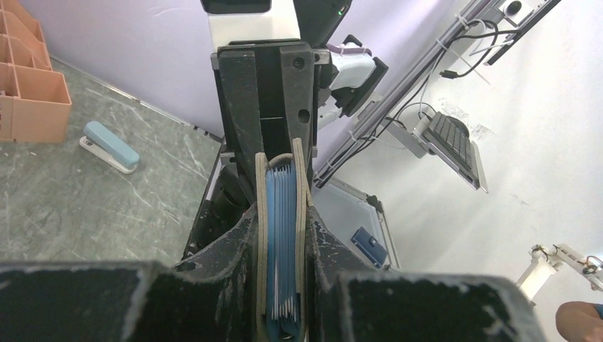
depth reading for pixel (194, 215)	59.7 cm
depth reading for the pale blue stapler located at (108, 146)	54.3 cm
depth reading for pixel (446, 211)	129.8 cm
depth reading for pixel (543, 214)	129.2 cm
